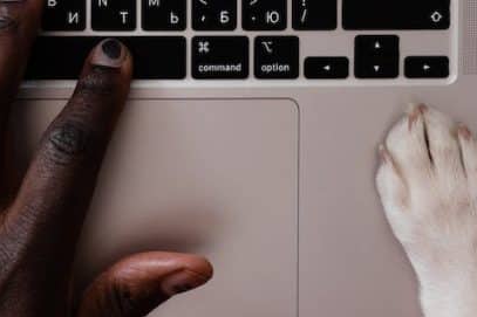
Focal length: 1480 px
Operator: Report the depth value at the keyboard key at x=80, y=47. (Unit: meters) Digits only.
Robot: 0.576
